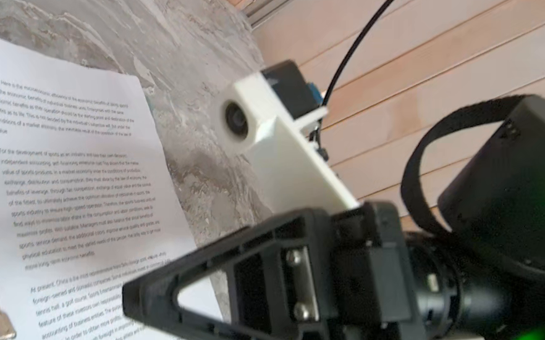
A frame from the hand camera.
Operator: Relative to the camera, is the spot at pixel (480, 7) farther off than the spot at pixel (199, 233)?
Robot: yes
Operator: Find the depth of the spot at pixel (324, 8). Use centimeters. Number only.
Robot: 86.3
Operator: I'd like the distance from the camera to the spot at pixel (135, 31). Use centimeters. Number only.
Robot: 43.8
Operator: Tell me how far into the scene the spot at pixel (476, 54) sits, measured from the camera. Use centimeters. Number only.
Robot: 78.3
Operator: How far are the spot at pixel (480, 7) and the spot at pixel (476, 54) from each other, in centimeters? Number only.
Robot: 6.9
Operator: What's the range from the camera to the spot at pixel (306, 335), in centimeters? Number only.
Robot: 18.8
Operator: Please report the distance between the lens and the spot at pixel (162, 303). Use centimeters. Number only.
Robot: 16.7
